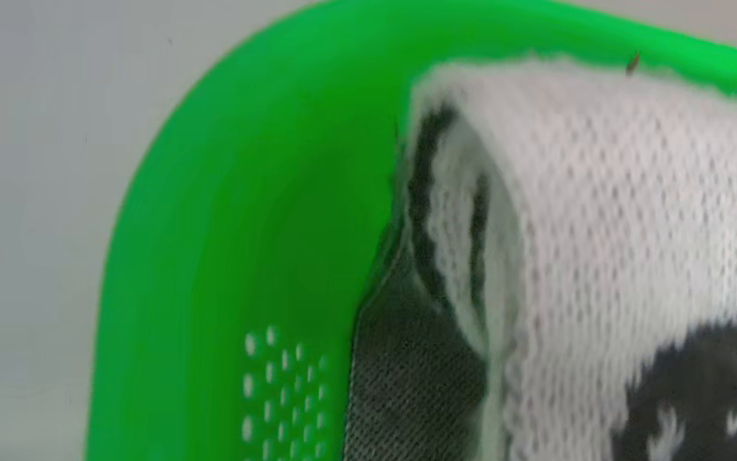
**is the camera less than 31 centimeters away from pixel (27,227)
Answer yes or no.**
yes

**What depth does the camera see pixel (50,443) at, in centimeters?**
Around 20.1 centimeters.

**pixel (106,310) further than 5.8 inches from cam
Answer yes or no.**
no

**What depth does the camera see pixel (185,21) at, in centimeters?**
24.7 centimeters, roughly.

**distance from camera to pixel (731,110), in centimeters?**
Looks like 9.7 centimeters.

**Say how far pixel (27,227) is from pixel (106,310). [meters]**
My estimate is 0.132 meters.

